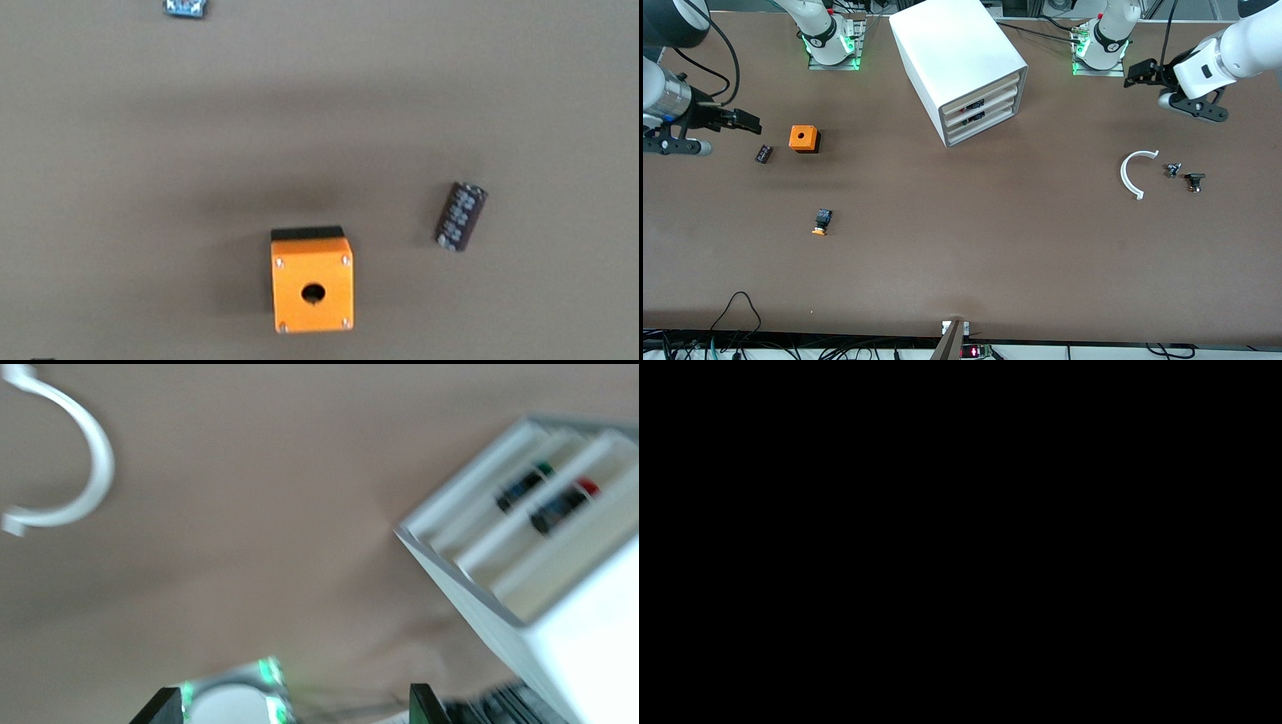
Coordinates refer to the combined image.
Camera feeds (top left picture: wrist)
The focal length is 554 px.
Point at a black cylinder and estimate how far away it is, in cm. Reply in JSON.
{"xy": [461, 217], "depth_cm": 52.1}
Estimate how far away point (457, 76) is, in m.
0.505
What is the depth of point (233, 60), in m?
0.500
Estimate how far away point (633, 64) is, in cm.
50.3
